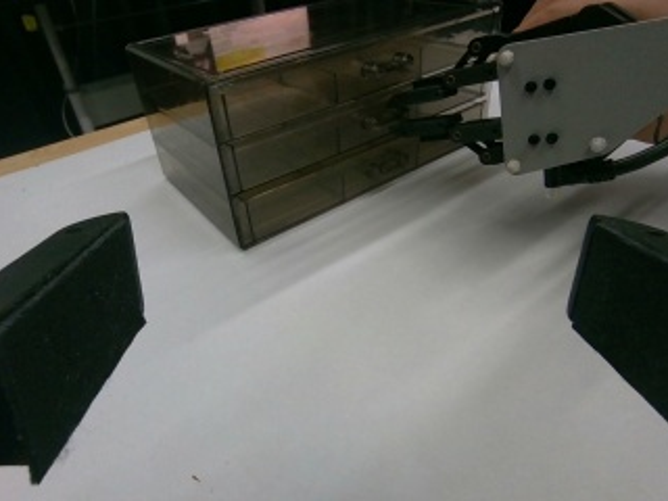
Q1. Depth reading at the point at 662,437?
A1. Roughly 17.5 cm from the viewpoint.

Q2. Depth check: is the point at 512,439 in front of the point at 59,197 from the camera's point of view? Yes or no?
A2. yes

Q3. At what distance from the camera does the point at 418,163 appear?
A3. Estimated at 35.0 cm.

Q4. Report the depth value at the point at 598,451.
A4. The depth is 17.1 cm.

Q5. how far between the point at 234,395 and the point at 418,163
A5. They're about 22.7 cm apart.

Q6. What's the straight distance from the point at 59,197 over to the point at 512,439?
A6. Around 36.1 cm.

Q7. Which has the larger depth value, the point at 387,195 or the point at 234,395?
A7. It's the point at 387,195.

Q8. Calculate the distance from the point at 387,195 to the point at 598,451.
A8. It's about 20.3 cm.

